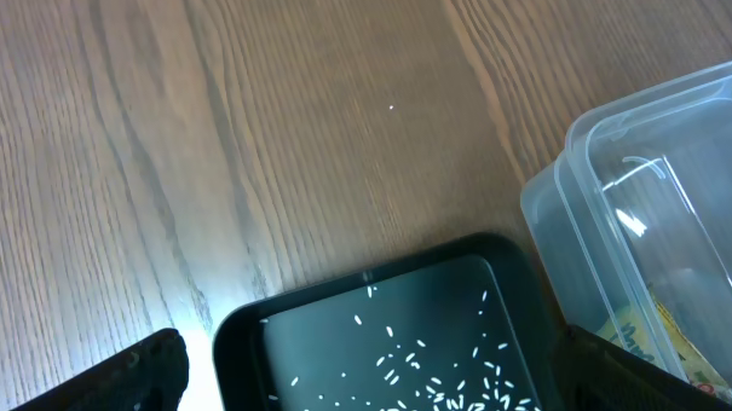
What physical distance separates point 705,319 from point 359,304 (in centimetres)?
23.0

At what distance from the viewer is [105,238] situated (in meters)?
0.271

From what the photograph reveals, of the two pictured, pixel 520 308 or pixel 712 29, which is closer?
pixel 520 308

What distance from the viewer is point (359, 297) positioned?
0.261m

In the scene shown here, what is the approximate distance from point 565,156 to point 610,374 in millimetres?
138

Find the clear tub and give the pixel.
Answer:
[581,201]

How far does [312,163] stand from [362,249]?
71 mm

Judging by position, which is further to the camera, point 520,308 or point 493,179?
point 493,179

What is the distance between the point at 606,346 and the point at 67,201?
330mm

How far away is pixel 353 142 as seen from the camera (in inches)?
11.19

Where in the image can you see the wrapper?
(682, 349)

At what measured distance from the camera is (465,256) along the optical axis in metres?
0.266

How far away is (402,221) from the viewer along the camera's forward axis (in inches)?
10.75

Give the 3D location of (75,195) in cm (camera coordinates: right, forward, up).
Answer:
(-20.7, 27.8, 0.7)

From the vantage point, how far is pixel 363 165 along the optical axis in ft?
0.922

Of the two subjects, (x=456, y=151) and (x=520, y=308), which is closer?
(x=520, y=308)

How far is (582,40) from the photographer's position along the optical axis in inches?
11.79

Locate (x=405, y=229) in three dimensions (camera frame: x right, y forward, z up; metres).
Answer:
(0.028, 0.272, -0.016)

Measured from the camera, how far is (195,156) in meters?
0.283
